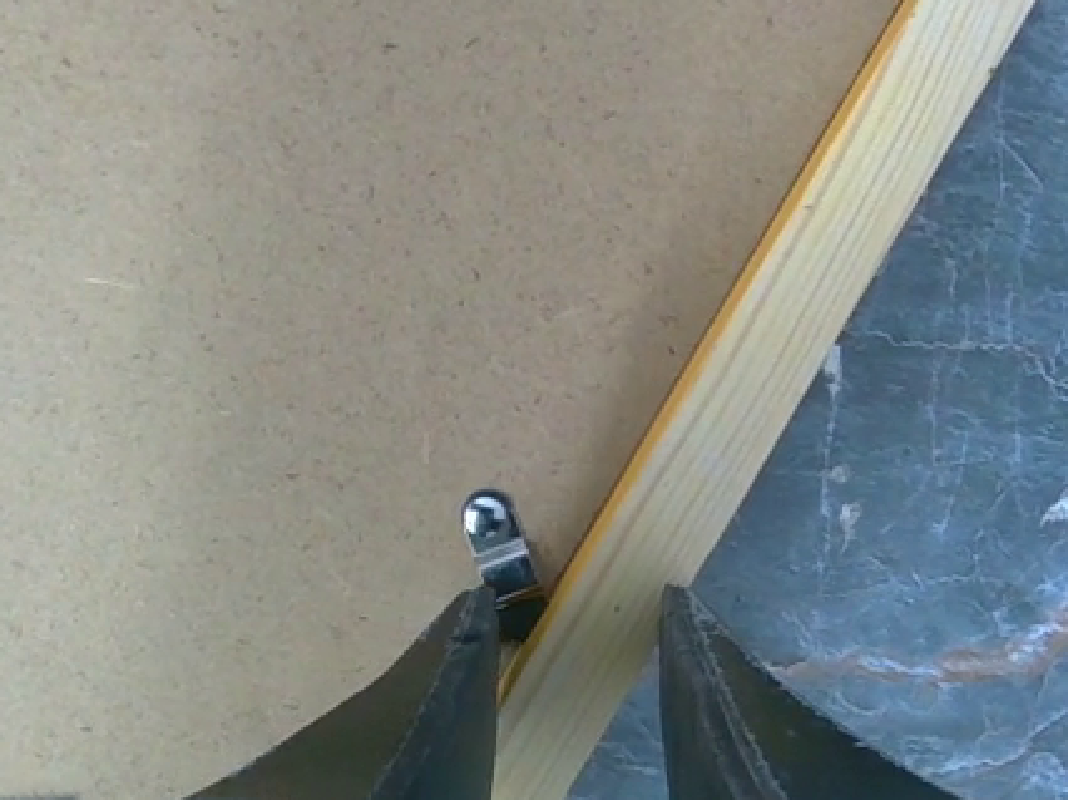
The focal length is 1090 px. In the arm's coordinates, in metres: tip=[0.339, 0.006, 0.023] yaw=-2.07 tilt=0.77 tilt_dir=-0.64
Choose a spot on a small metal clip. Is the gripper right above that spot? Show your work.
Small metal clip: at (495, 537)
Where the gripper would land: (572, 599)
Offset right in the image ≈ -0.010 m
Offset up in the image ≈ 0.008 m
Image right, in the arm's axes = (cos(yaw), sin(yaw)) = (cos(-2.07), sin(-2.07)) = (-0.479, -0.878)
Image up, in the arm's axes = (-sin(yaw), cos(yaw)) = (0.878, -0.479)
Move = offset right · image right + offset up · image up = -0.010 · (-0.479, -0.878) + 0.008 · (0.878, -0.479) = (0.012, 0.005) m
New position = tip + move = (0.339, 0.006) + (0.012, 0.005) = (0.351, 0.011) m
Length of the move = √(0.012² + 0.005²) = 0.013 m
Lined up (within 0.02 m)? 0.013 < 0.02, so yes
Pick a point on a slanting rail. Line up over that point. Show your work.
Slanting rail: at (785, 307)
Where the gripper would land: (572, 599)
Offset right in the image ≈ 0.031 m
Offset up in the image ≈ 0.042 m
Image right, in the arm's axes = (cos(yaw), sin(yaw)) = (cos(-2.07), sin(-2.07)) = (-0.479, -0.878)
Image up, in the arm's axes = (-sin(yaw), cos(yaw)) = (0.878, -0.479)
Move = offset right · image right + offset up · image up = 0.031 · (-0.479, -0.878) + 0.042 · (0.878, -0.479) = (0.022, -0.047) m
New position = tip + move = (0.339, 0.006) + (0.022, -0.047) = (0.361, -0.041) m
Length of the move = √(0.022² + (-0.047)²) = 0.052 m
Lined up already (within 0.02 m)? 0.052 ≥ 0.02, so no
